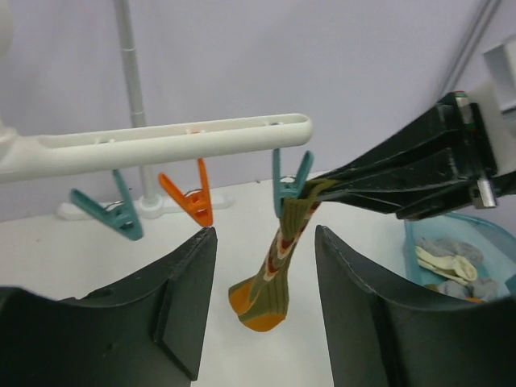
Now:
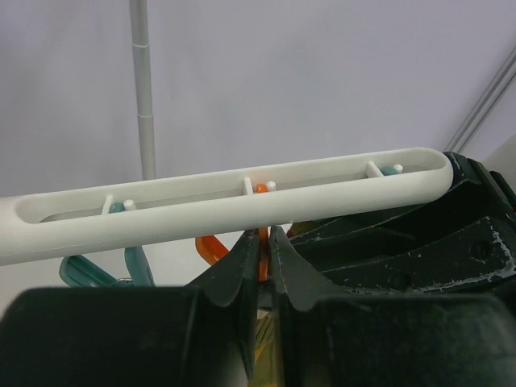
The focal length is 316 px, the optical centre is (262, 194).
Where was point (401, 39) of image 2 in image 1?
[360, 28]
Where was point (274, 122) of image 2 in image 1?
[254, 112]
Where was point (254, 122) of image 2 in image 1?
[236, 114]
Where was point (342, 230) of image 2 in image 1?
moved
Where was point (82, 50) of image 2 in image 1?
[76, 58]
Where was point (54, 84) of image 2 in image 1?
[53, 91]
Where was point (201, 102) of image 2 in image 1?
[186, 99]
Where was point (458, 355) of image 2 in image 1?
on the gripper
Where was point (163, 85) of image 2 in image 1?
[150, 86]
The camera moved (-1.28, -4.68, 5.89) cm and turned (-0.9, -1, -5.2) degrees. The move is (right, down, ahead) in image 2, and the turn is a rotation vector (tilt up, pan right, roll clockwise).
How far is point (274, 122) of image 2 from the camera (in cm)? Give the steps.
Same point in image 1: (254, 112)
Lens distortion: small
Corrected for the turn = (254, 112) rotated by (0.9, 1, 5.2) degrees = (267, 107)
Disparity in y = 107 - 122 = -15 px
Pixels from centre = 107 - 194 = -87 px
Depth = (focal length · move down - pixels from centre · move ahead) / disparity = (316 · (-4.68) - (-87) · 5.89) / (-15) = (-1478.88 - (-512.43)) / (-15) = -966.45 / (-15) = 64.4 cm
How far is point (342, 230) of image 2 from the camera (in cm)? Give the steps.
Same point in image 1: it moved, so can't triangulate
Depth by eye ≈ 15.7 cm
